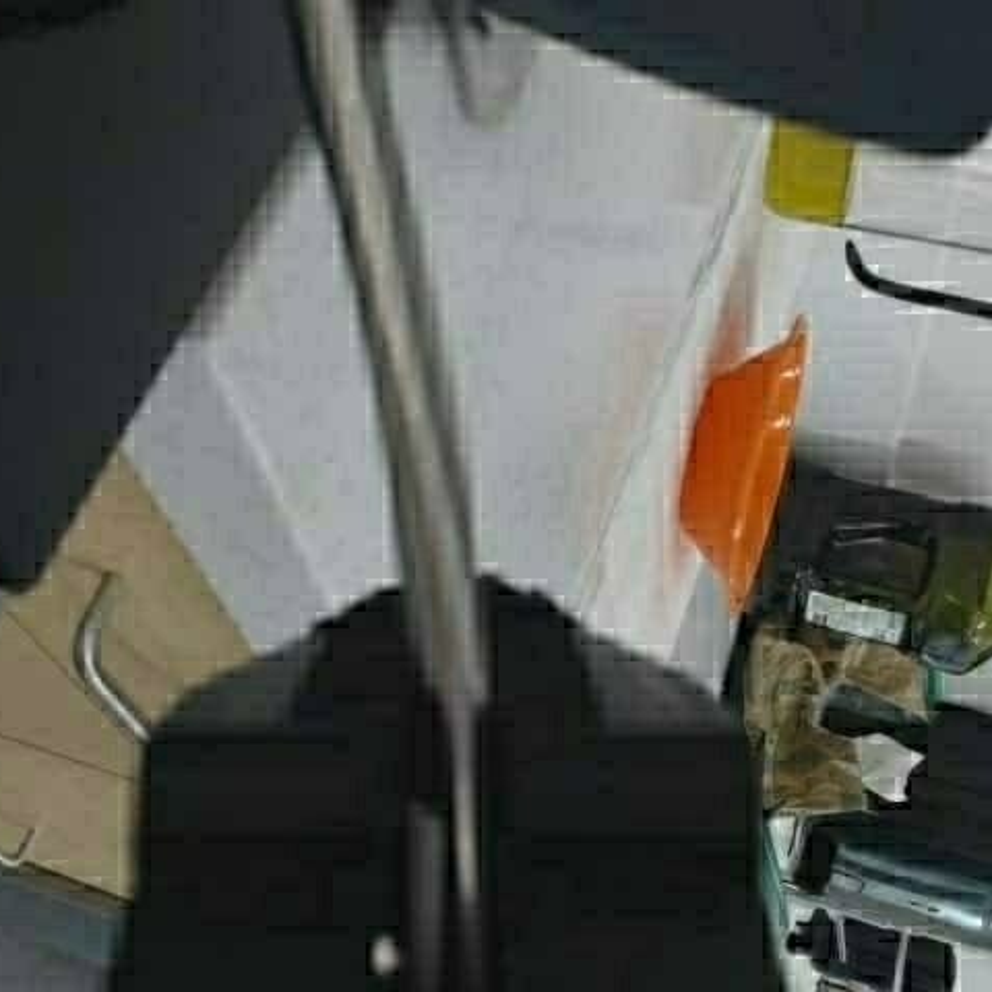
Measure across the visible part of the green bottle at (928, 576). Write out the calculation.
Physical size ≈ 12.8 cm
Opposite edges: (907, 652), (950, 503)
Size in the image = sqrt((950 - 907)^2 + (652 - 503)^2) = 155 px
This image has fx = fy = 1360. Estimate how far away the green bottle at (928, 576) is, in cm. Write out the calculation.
Depth = focal length * physical size / size in the image = 1360 * 12.8 / 155 = 112.3 cm
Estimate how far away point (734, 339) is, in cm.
77.5
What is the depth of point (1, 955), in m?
1.557
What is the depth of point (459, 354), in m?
0.367
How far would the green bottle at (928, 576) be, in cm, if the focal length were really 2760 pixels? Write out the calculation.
Depth = focal length * physical size / size in the image = 2760 * 12.8 / 155 = 227.9 cm
